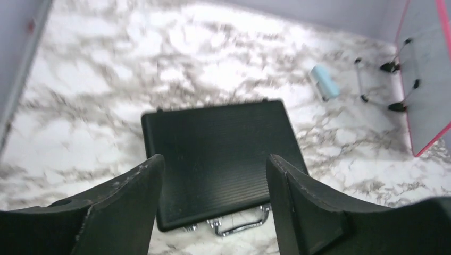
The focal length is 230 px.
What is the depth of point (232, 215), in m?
0.446
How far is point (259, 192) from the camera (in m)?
0.412
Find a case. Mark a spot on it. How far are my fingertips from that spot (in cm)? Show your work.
Where the fingertips would meet: at (216, 159), depth ≈ 14.9 cm
Case: at (218, 138), depth ≈ 42.8 cm
Forward = object depth - fingertip depth = 42.8 - 14.9 = 27.9 cm
Right of the fingertips ≈ -1.0 cm
Down from the fingertips ≈ -0.3 cm
Distance = sqrt(forward^2 + right^2 + down^2) = sqrt(27.9^2 + (-1.0)^2 + (-0.3)^2) = 27.9 cm
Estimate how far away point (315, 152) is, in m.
0.557
